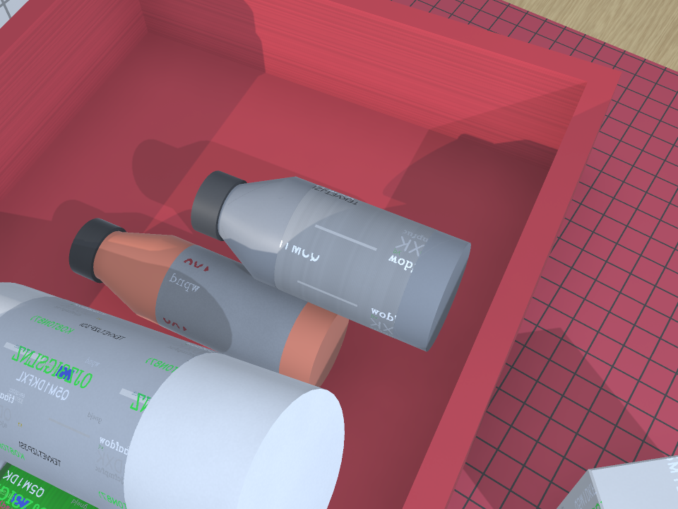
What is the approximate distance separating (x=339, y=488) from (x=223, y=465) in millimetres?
150

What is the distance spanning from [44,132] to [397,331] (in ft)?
0.829

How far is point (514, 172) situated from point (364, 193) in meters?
0.086

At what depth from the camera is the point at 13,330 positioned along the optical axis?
0.879 ft

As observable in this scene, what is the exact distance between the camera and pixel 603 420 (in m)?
0.374

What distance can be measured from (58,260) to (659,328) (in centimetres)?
31.2

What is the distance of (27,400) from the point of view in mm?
252

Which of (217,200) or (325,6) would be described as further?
(325,6)

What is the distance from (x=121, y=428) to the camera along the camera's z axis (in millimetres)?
234

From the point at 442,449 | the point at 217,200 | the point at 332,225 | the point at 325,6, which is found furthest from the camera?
the point at 325,6

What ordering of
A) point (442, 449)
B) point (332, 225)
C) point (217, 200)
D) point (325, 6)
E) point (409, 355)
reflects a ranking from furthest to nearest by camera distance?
point (325, 6), point (409, 355), point (217, 200), point (332, 225), point (442, 449)

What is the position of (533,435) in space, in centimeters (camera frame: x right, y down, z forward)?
(9.1, 8.4, 37.1)

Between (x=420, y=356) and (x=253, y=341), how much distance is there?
0.282 feet

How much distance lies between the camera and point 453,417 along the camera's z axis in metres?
0.298

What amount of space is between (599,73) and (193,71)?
24.4 centimetres

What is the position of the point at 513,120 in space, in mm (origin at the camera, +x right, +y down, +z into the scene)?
(95, -72, 431)

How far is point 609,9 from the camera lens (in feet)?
5.357

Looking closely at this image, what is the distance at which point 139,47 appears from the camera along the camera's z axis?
508 millimetres

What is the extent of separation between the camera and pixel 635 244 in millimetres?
426

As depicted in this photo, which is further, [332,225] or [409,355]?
[409,355]

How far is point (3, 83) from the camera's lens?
413mm

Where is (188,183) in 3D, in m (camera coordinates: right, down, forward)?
(-0.085, -0.040, 0.449)
